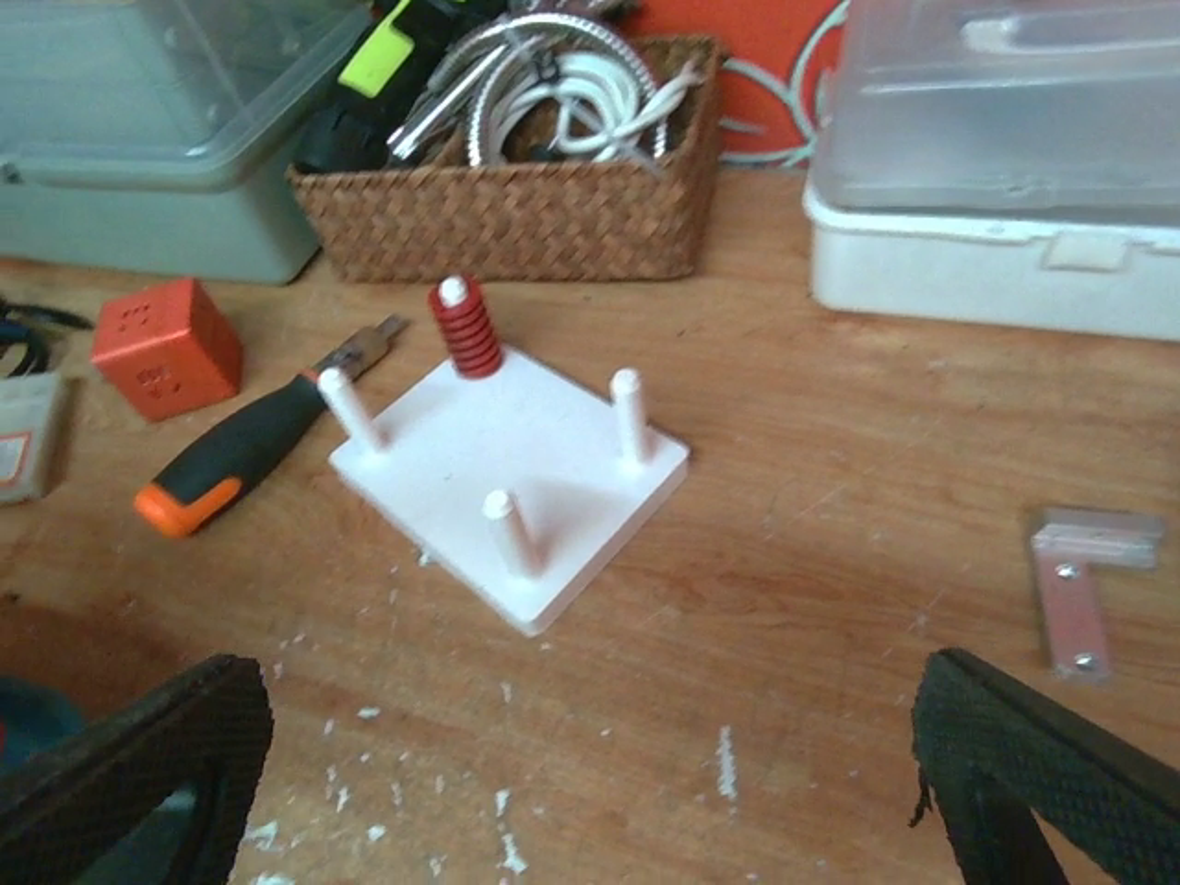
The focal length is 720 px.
gripper opening for the large red spring: 2.7 cm
the large red spring length: 6.0 cm
distance camera to the large red spring: 37.8 cm
